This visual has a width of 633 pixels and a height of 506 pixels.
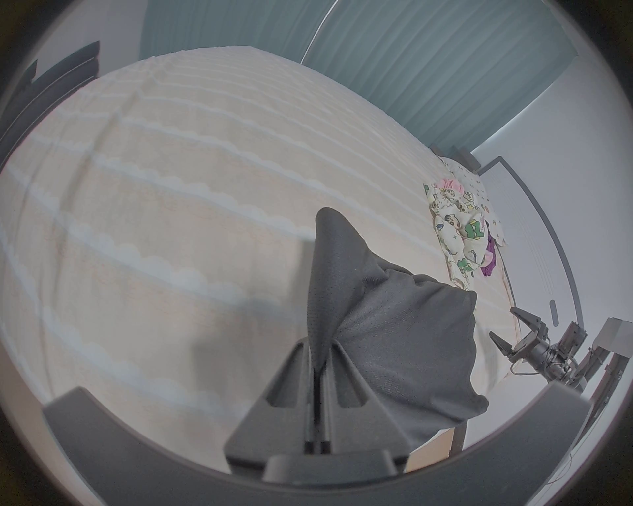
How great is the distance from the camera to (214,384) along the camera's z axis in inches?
3.30

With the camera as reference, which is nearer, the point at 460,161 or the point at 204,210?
the point at 204,210

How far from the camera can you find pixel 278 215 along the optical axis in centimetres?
16.1

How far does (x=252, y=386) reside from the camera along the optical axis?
0.306 ft

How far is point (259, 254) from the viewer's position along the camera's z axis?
137mm

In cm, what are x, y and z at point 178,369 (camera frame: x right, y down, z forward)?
(-8.7, 7.4, 7.7)

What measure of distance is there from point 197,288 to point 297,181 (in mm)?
154

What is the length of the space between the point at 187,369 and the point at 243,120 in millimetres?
294

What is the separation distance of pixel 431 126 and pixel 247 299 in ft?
6.138

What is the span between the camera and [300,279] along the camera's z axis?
144 millimetres

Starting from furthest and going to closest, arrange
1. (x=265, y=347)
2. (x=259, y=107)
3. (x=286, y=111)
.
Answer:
(x=286, y=111) > (x=259, y=107) > (x=265, y=347)

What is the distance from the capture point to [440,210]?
1.150 feet

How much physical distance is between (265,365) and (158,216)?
0.465 feet

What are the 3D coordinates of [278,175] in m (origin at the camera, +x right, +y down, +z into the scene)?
(-0.042, -0.089, 0.184)

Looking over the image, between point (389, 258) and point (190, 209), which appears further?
point (389, 258)

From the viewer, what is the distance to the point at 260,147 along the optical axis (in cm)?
19.1

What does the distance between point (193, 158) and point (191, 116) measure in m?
0.101

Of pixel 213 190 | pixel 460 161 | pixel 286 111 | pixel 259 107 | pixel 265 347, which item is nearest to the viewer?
pixel 265 347

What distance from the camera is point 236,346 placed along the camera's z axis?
101 millimetres

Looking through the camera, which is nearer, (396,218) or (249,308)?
(249,308)

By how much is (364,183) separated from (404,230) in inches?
3.98

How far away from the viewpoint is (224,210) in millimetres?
138

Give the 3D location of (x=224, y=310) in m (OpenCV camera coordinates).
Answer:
(-0.063, 0.040, 0.107)
